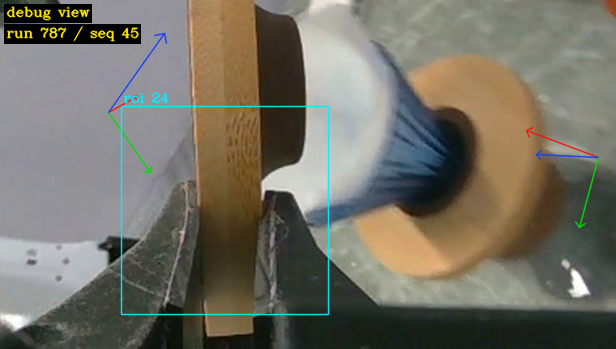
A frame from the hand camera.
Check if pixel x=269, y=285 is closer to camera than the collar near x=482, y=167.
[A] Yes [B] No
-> [A]
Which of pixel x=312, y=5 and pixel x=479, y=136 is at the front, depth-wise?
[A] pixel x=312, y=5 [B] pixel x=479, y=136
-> [B]
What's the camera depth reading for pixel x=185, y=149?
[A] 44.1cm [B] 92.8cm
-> [B]
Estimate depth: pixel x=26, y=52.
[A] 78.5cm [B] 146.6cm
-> [A]
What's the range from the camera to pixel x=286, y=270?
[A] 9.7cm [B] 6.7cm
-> [A]
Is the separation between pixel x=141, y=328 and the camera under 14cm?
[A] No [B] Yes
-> [B]
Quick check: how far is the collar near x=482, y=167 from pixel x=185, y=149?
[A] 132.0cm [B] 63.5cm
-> [B]
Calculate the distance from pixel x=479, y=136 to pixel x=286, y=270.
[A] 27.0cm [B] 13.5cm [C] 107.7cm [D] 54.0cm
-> [A]
